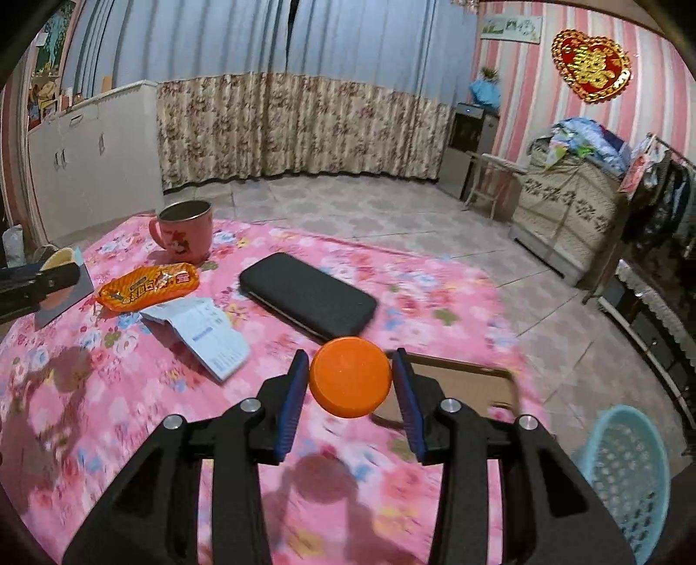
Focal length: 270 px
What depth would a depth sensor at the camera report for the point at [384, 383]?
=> Roughly 11.6 centimetres from the viewpoint.
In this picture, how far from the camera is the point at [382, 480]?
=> Depth: 15.3 centimetres.
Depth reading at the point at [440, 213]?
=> 202.3 centimetres from the camera.
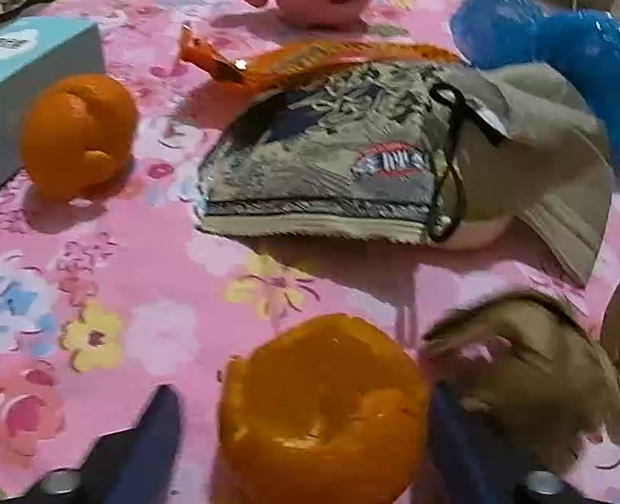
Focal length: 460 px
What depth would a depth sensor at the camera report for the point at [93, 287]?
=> Roughly 14.4 centimetres from the viewpoint.
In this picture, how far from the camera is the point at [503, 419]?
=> Depth: 10.6 centimetres.
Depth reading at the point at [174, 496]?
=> 10.3 centimetres from the camera.
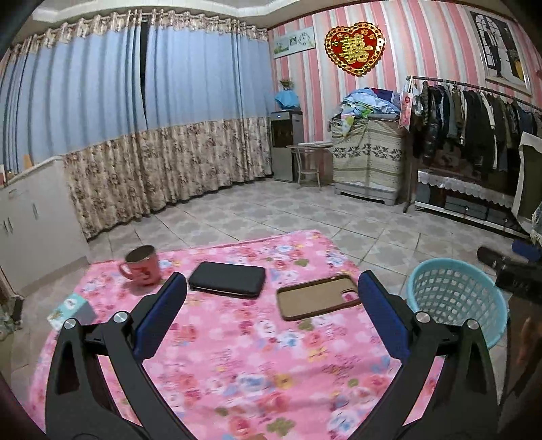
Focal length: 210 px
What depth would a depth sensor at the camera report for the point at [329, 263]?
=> Roughly 42.2 centimetres from the viewpoint.
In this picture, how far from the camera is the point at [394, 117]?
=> Depth: 154.1 centimetres.
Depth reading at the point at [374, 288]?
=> 8.8 centimetres from the camera.
